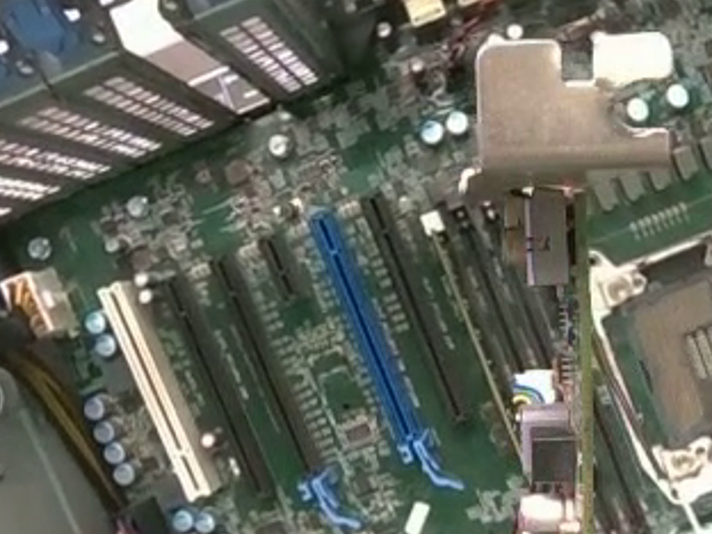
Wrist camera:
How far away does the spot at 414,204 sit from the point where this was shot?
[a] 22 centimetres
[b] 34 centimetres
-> [b]
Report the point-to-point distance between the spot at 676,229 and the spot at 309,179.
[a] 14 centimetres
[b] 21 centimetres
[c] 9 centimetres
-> [a]
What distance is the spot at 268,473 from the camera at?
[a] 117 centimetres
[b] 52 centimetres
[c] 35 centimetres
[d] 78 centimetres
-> [c]
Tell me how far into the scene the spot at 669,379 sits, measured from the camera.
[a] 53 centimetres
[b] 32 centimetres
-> [b]
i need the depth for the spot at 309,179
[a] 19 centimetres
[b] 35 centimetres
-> [b]
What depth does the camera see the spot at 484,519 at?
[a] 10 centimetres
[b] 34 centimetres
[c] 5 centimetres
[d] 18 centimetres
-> [b]
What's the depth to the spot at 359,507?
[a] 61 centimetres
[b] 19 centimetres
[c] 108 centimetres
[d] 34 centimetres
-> [d]
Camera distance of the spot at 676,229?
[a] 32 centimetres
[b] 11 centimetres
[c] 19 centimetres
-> [a]
